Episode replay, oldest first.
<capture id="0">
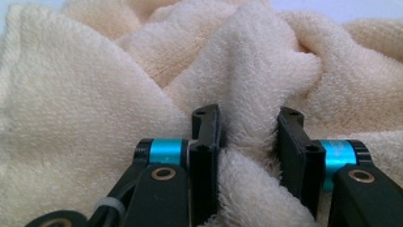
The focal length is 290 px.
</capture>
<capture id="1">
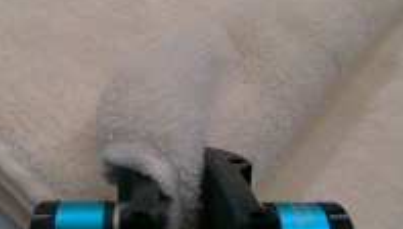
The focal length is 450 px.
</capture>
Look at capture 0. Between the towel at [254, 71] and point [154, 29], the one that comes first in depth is the towel at [254, 71].
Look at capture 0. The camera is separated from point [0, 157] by 10.0 cm.
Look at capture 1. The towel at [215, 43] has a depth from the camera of 15.2 cm.
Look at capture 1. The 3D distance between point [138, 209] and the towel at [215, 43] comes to 8.7 cm.
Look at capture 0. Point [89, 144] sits 10.9 cm from the camera.
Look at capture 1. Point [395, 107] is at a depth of 21.1 cm.
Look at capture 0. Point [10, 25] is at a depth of 11.8 cm.
